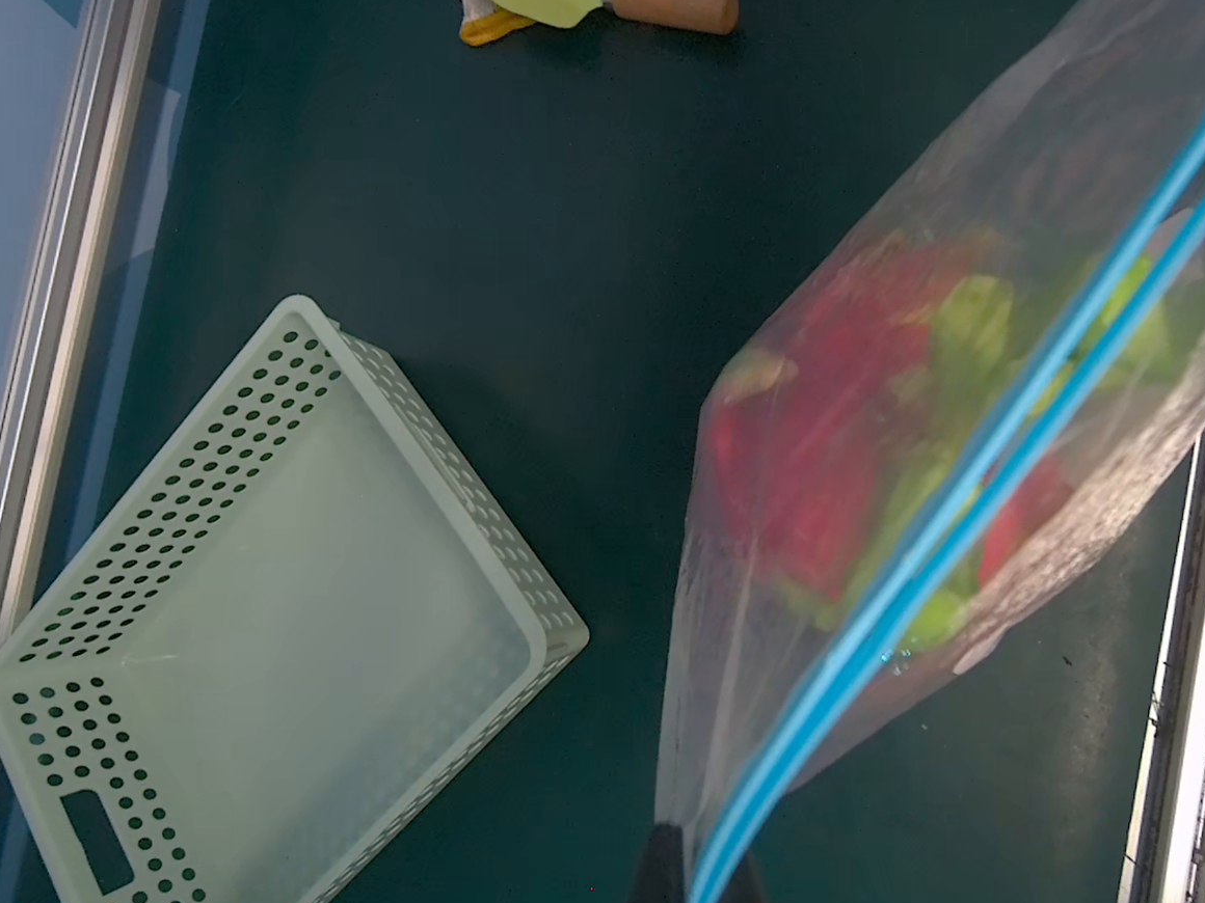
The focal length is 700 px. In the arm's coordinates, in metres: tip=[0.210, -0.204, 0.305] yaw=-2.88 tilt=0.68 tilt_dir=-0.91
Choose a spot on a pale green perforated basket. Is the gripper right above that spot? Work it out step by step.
Pale green perforated basket: at (303, 617)
Where the gripper would land: (847, 611)
Error right in the picture ≈ -0.349 m
Error up in the picture ≈ -0.009 m
Picture right, in the arm's axes = (cos(yaw), sin(yaw)) = (cos(-2.88), sin(-2.88)) = (-0.966, -0.259)
Picture up, in the arm's axes = (-sin(yaw), cos(yaw)) = (0.259, -0.966)
Move = error right × picture right + error up × picture up = -0.349 × (-0.966, -0.259) + (-0.009) × (0.259, -0.966) = (0.335, 0.099) m
Goal = tip + move = (0.210, -0.204) + (0.335, 0.099) = (0.545, -0.105) m
Distance to move = √(0.335² + 0.099²) = 0.349 m
Lined up (within 0.02 m)? 0.349 ≥ 0.02, so no
